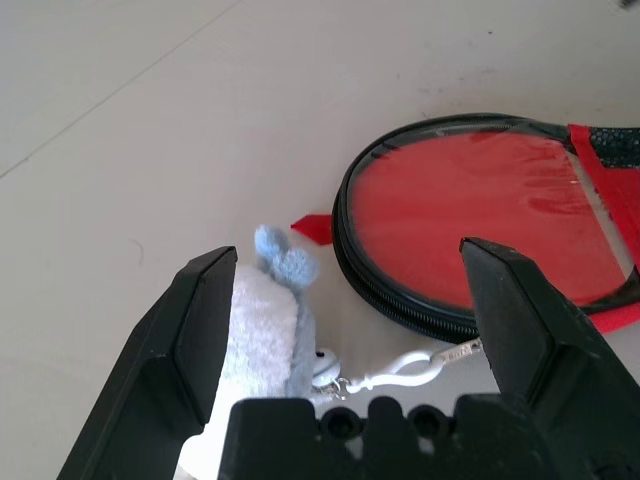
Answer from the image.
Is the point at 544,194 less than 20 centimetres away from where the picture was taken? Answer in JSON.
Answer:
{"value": false}
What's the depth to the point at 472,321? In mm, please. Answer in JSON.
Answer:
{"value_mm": 203}
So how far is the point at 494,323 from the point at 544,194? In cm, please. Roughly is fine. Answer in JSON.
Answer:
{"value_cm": 19}
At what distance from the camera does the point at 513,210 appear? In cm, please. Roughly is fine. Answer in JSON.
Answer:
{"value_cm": 25}
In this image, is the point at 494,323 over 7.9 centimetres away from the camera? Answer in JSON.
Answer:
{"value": true}
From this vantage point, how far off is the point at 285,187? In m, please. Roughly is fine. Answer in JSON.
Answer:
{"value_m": 0.31}
